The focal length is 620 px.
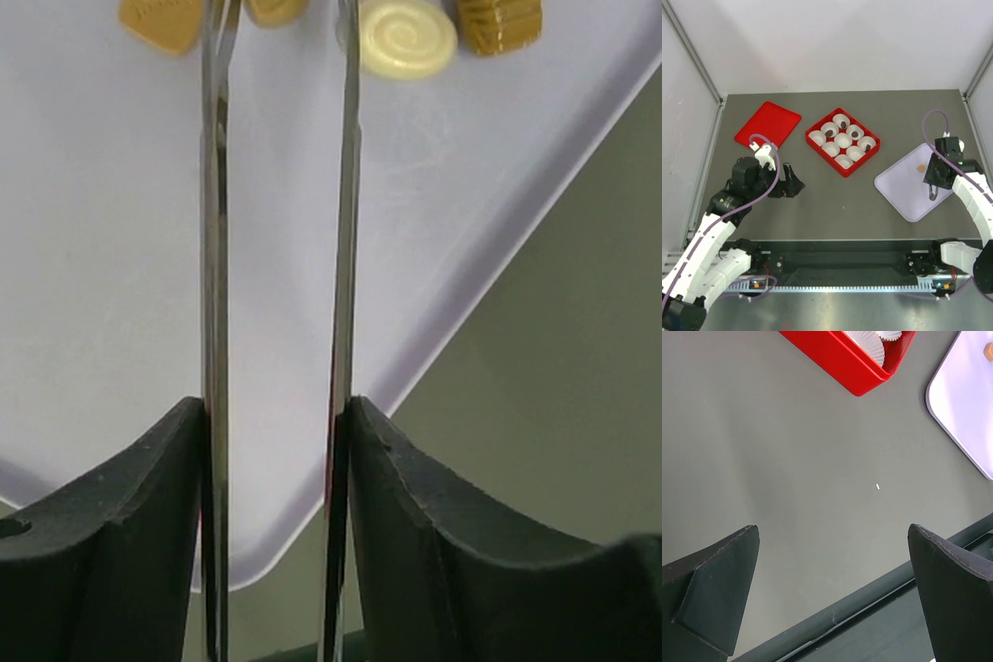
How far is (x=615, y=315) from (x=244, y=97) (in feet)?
0.535

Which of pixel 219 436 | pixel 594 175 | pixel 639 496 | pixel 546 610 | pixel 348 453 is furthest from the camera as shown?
pixel 639 496

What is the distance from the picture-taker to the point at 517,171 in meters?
0.223

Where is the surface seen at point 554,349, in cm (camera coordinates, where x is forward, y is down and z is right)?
(25.0, 0.7, 8.8)

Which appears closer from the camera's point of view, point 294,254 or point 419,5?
point 419,5

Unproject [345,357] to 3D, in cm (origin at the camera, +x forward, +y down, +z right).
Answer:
(24.3, 1.0, 0.5)

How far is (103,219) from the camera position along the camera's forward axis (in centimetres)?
22.0

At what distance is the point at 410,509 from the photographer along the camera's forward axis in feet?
0.274

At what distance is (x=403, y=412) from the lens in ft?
0.839

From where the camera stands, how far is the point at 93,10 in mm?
197

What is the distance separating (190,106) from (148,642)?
0.177 m

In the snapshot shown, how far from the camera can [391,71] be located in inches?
7.90

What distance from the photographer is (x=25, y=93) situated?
203mm

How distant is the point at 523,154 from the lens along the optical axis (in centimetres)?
22.2

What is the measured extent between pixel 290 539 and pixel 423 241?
0.447ft

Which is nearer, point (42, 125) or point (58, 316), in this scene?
point (42, 125)

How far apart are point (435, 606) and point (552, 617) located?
2.1 cm

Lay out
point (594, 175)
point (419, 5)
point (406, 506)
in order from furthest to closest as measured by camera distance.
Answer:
point (594, 175) → point (419, 5) → point (406, 506)

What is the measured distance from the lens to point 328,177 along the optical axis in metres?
0.220

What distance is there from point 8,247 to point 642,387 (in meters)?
0.255

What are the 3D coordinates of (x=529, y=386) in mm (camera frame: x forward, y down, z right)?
(255, 22, 80)

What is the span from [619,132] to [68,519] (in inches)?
8.67

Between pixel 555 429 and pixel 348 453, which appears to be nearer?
pixel 348 453
